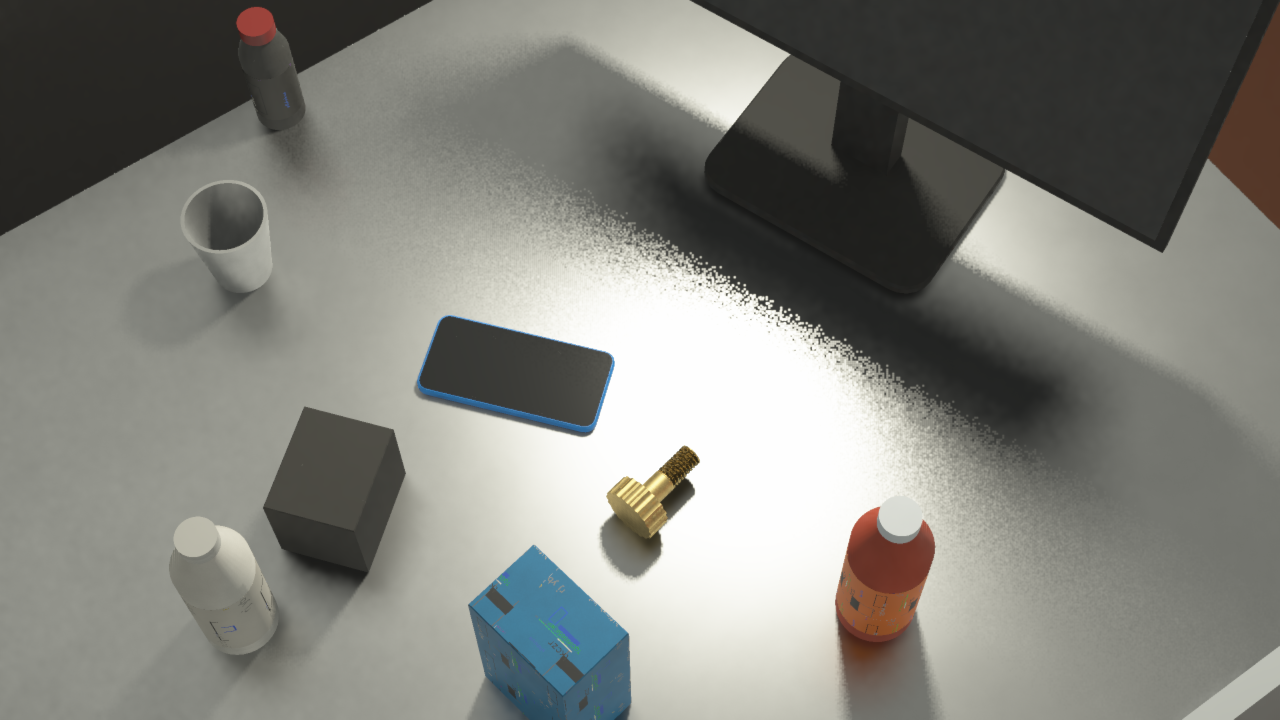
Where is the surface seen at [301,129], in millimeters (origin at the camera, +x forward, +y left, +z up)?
(1656, 295, 201)

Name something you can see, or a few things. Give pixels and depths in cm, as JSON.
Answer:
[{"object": "bottle", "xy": [223, 586], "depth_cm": 133.0}, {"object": "cup", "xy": [230, 227], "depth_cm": 157.8}]

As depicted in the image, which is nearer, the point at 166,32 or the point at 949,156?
the point at 949,156

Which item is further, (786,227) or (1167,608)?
(786,227)

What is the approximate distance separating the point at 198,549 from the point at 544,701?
0.259m

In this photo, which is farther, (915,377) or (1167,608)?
(915,377)

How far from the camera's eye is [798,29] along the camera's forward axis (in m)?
1.512

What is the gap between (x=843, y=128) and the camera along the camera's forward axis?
1602mm

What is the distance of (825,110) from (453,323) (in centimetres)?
37.7

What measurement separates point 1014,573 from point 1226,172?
126.2 centimetres

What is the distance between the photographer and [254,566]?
135.9 cm

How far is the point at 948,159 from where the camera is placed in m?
1.626

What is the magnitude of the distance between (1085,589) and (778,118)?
484 mm

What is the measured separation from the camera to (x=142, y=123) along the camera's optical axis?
1.877 m

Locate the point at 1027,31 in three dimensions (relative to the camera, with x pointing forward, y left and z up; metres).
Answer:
(1.350, -0.275, 0.233)

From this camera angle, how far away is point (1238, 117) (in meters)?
2.585

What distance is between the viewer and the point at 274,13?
187.1 centimetres

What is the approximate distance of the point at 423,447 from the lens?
151.3cm
